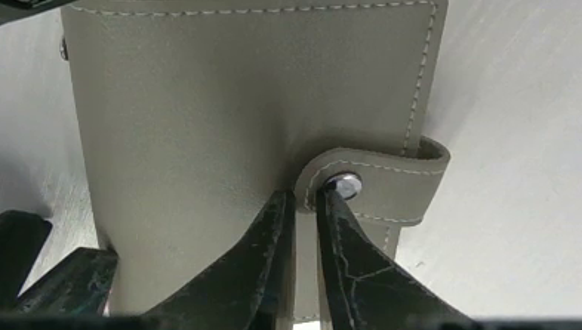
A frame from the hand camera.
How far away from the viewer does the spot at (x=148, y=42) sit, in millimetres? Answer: approx. 126 mm
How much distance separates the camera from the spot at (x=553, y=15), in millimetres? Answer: approx. 147 mm
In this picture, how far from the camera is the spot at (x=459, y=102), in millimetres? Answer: approx. 161 mm
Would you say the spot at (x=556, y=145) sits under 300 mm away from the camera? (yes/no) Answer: yes
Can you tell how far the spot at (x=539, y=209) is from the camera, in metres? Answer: approx. 0.192 m
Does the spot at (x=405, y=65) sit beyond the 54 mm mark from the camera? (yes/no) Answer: yes
